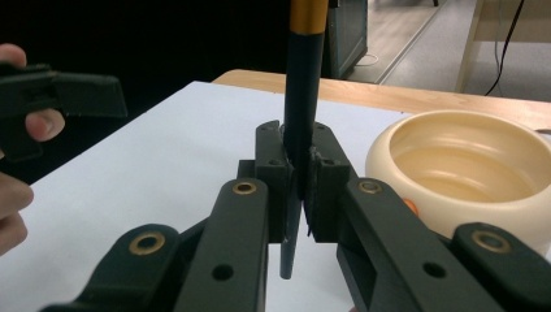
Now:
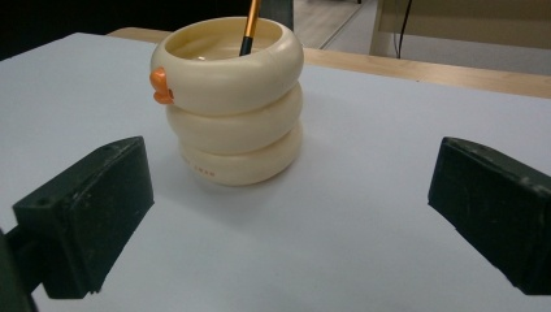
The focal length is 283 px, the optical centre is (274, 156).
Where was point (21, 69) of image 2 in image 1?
[157, 125]
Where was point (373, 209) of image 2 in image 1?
out of view
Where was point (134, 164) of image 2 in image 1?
on the gripper
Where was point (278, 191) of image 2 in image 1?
out of view
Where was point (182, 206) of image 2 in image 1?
out of view
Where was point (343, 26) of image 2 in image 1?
[420, 33]
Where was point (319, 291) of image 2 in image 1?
out of view
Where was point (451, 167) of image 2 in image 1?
on the gripper
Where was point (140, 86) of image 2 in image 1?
hidden
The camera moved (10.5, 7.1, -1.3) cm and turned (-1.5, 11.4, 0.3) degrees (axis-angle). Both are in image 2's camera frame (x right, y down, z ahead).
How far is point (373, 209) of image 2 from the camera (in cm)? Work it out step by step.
Match in image 1: out of view, so can't triangulate
Depth ≈ 19.3 cm
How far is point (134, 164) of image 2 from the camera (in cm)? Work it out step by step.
Match in image 1: it moves with the camera, so can't triangulate
Depth ≈ 7.9 cm
